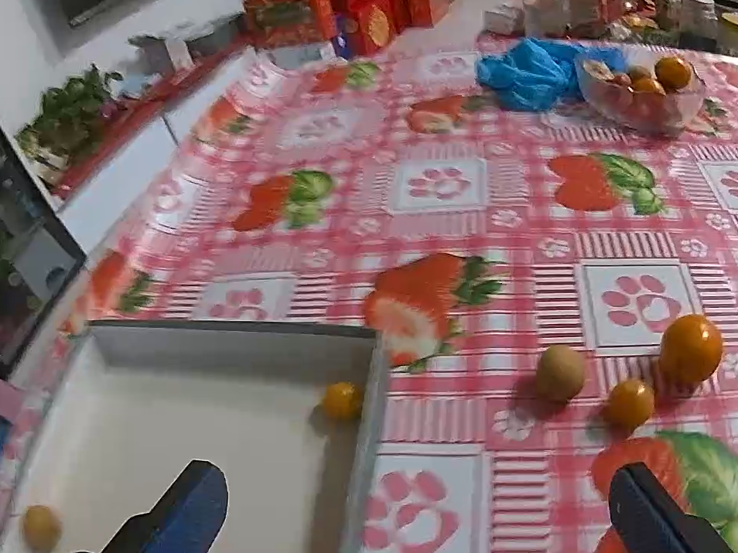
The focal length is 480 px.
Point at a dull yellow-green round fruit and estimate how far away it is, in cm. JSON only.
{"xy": [560, 367], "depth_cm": 21.8}
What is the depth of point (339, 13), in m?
1.793
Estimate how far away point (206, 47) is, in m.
1.634
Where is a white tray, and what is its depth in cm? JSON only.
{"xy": [148, 399], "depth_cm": 26.4}
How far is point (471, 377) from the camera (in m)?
0.248
